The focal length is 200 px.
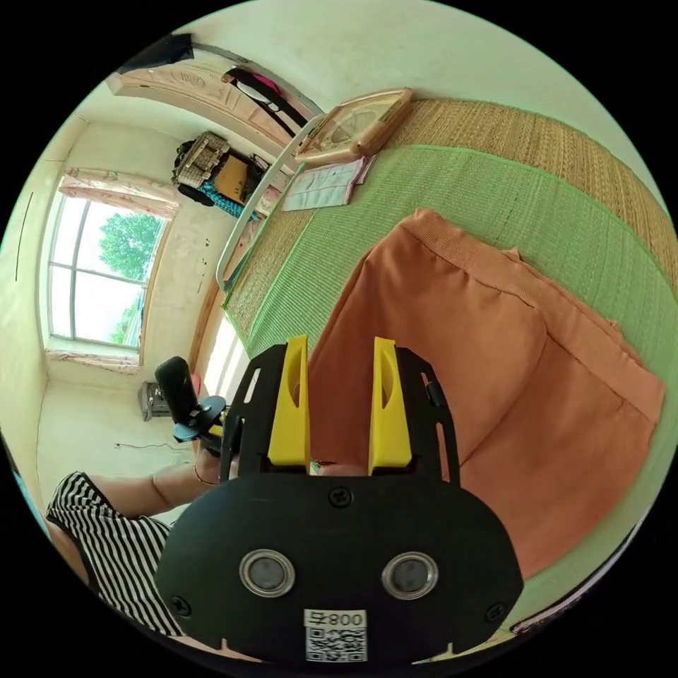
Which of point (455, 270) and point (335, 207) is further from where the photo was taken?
point (335, 207)

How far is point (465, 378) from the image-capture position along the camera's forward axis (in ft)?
0.658

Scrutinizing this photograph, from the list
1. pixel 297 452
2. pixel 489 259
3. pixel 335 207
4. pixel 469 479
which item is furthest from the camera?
pixel 335 207

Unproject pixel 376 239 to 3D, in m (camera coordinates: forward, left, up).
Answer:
(0.347, -0.064, 0.198)

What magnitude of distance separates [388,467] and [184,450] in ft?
12.907

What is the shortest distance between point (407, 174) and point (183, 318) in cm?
338.0

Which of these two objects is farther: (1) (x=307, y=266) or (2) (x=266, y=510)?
(1) (x=307, y=266)

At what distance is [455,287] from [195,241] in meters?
3.027

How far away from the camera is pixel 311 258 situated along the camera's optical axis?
45.1 cm

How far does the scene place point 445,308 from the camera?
0.787 ft

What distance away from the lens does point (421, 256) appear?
253 millimetres

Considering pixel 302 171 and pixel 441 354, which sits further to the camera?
pixel 302 171

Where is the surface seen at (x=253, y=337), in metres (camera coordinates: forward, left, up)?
(0.551, 0.265, 0.017)

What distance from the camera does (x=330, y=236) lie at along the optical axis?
42.2cm

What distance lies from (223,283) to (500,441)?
3.041ft

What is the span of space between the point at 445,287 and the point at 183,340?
3654mm

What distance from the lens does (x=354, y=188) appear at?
0.397 meters

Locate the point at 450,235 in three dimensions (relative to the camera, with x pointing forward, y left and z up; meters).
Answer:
(0.219, -0.145, 0.144)

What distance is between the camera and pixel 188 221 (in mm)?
1771

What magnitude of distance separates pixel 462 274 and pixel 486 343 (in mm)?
100

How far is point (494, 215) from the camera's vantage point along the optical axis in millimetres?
214

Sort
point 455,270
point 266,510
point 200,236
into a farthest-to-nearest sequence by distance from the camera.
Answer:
point 200,236, point 455,270, point 266,510

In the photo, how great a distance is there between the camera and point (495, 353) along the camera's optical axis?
0.590 feet
